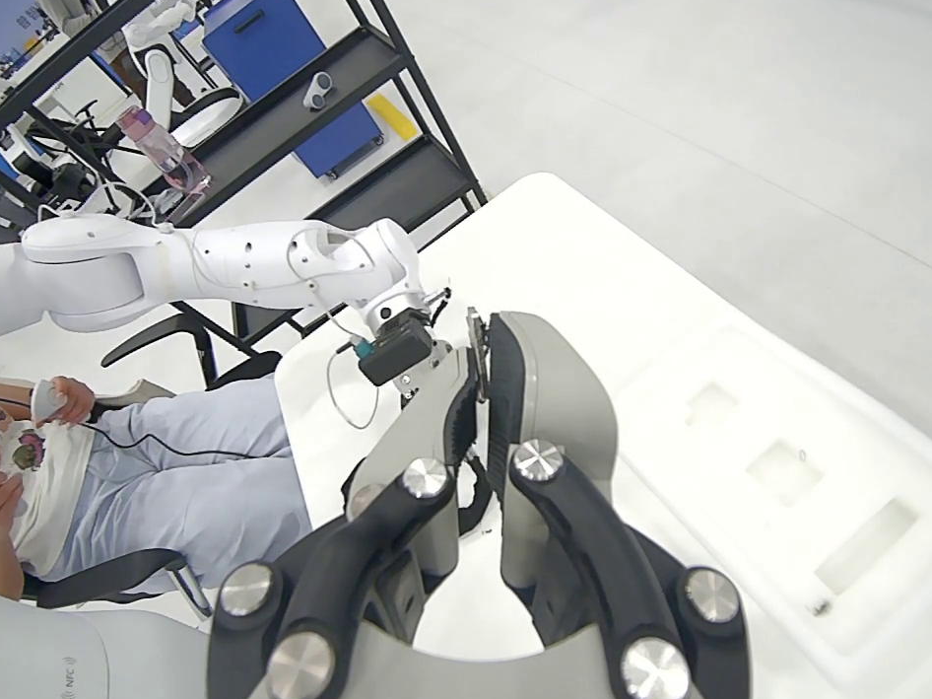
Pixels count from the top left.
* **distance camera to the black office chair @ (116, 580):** 69.6 centimeters.
